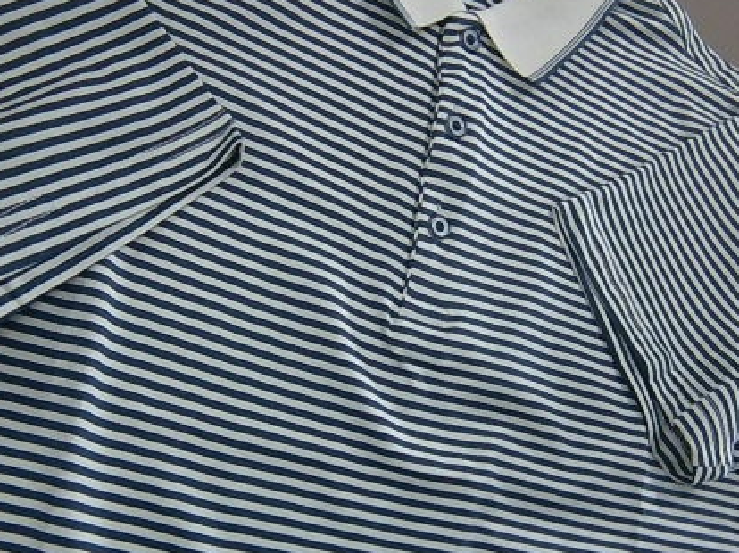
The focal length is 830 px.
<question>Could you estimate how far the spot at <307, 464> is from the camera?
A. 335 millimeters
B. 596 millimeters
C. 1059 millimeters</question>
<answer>A.</answer>
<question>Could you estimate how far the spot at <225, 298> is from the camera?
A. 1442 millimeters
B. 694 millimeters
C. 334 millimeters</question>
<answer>C.</answer>
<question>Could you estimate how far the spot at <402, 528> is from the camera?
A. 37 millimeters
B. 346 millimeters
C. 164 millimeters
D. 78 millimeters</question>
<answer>B.</answer>
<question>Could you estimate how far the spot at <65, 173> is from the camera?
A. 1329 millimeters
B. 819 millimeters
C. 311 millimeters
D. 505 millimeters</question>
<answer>C.</answer>
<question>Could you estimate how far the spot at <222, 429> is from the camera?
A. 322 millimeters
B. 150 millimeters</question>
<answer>A.</answer>
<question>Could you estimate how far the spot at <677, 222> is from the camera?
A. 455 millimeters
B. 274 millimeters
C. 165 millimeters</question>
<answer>A.</answer>
